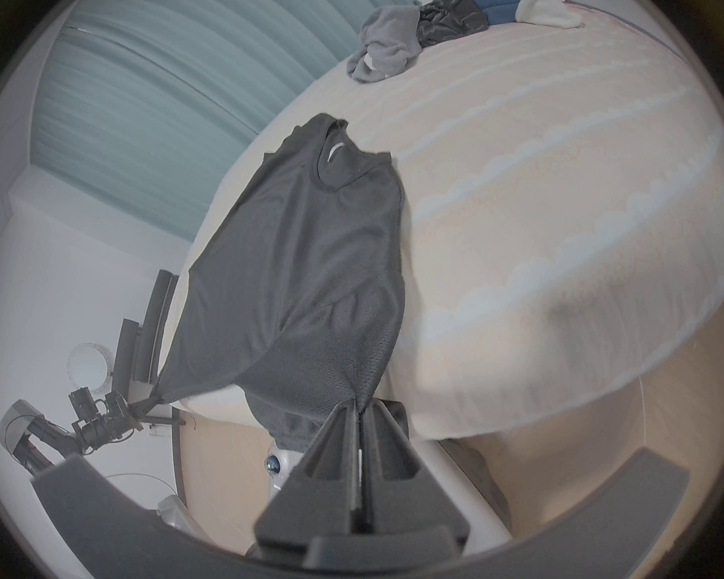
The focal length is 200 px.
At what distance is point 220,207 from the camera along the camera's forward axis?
68.8cm

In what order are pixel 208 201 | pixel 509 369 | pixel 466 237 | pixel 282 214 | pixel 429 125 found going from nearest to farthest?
1. pixel 509 369
2. pixel 466 237
3. pixel 429 125
4. pixel 282 214
5. pixel 208 201

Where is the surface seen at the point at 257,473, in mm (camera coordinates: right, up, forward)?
(-482, -858, 679)

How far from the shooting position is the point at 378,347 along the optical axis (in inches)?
4.14

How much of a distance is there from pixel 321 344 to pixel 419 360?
0.205ft

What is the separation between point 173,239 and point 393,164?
9.619 ft

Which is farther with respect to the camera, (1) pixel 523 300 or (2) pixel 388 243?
(2) pixel 388 243

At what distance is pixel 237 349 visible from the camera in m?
0.209

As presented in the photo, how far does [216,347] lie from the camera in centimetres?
24.1

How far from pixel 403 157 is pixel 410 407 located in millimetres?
196

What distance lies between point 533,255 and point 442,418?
96mm

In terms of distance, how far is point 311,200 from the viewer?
200 millimetres

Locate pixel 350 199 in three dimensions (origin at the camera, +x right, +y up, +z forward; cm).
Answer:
(-0.9, 7.8, 17.0)

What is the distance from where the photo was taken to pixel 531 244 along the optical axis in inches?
3.48

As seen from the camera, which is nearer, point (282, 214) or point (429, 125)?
point (429, 125)

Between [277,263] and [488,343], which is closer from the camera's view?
[488,343]

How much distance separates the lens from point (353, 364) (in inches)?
4.23

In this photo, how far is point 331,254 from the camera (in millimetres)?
158

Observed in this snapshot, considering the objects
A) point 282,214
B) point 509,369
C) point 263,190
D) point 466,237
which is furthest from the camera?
point 263,190

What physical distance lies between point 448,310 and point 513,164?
0.357 feet

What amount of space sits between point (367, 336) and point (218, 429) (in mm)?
1535

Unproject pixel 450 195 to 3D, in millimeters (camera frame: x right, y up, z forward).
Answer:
(60, 64, 127)

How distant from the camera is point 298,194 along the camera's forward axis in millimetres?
229
